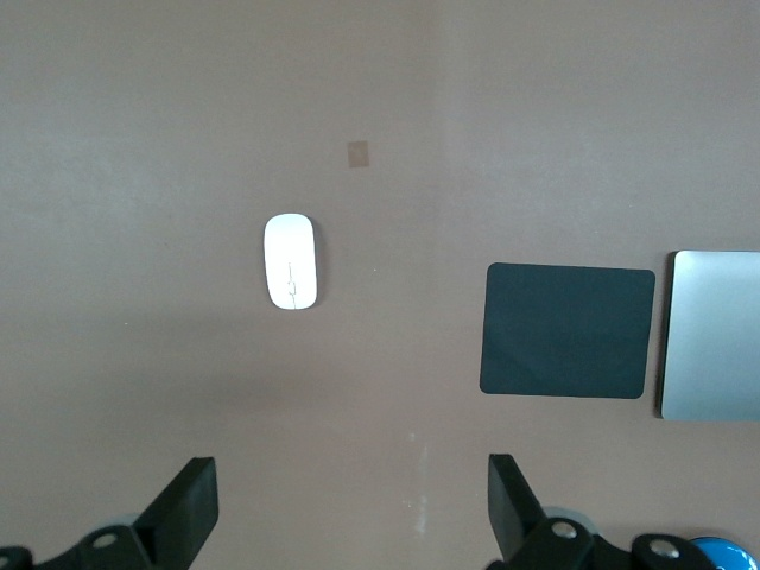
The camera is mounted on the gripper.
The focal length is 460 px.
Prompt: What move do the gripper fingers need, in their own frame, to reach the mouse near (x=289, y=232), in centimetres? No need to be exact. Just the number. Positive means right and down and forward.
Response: -10, -10, 39

